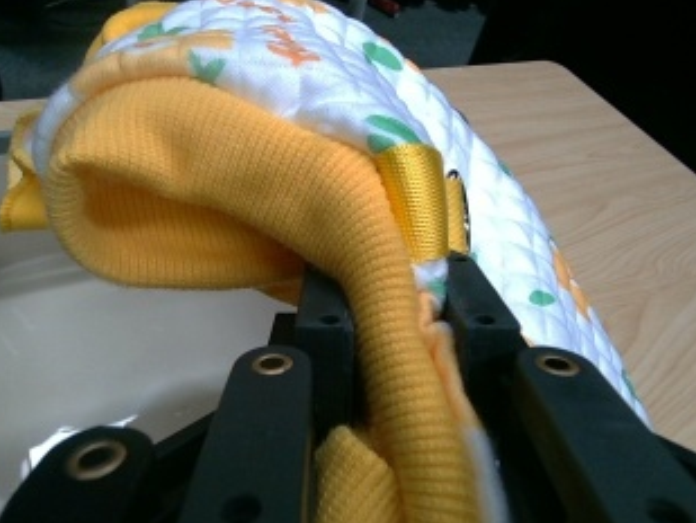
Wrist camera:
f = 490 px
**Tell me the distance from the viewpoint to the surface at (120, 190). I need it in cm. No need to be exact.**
Approximately 9 cm

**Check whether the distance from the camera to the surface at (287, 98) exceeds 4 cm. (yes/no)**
Yes

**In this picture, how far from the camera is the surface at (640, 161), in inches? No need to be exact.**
Approximately 21 in

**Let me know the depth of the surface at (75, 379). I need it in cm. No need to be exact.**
Approximately 25 cm

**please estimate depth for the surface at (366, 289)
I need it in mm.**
Approximately 82 mm

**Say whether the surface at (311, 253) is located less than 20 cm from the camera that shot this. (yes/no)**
Yes

